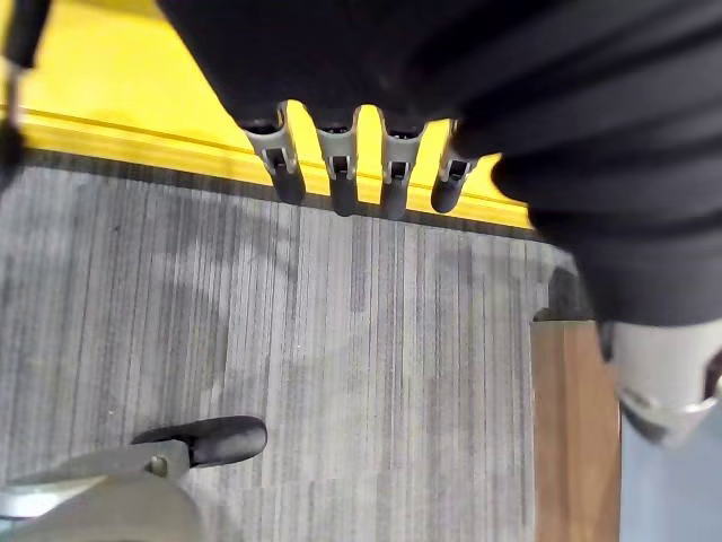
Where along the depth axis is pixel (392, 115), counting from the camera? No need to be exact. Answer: about 9 centimetres
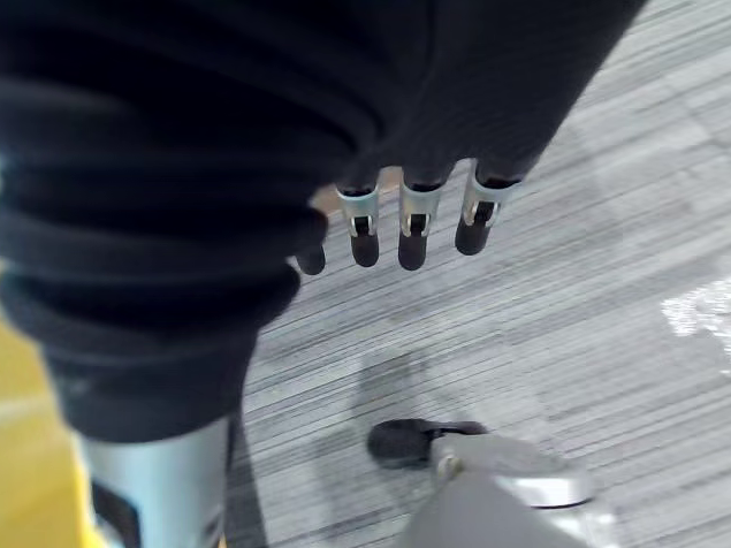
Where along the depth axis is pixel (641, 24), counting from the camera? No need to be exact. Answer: about 65 centimetres
